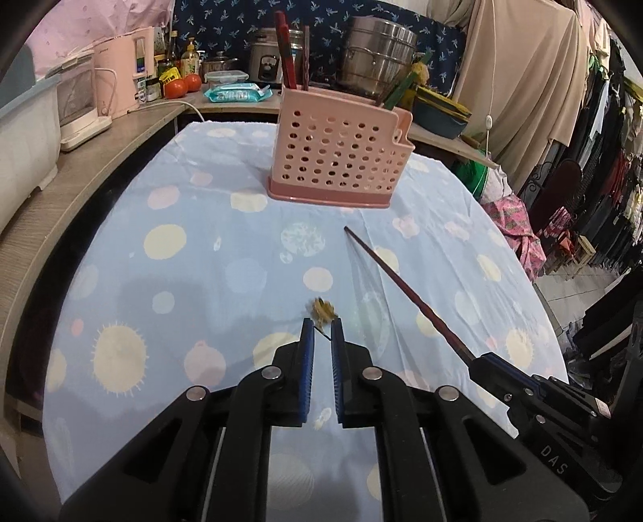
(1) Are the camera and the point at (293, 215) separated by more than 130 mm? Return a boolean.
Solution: True
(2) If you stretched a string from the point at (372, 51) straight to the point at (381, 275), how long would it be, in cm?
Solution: My estimate is 81.2 cm.
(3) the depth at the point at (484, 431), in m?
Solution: Somewhere near 0.046 m.
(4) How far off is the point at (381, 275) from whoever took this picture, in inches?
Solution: Depth: 10.6 in.
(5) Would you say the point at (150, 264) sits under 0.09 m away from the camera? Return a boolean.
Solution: False
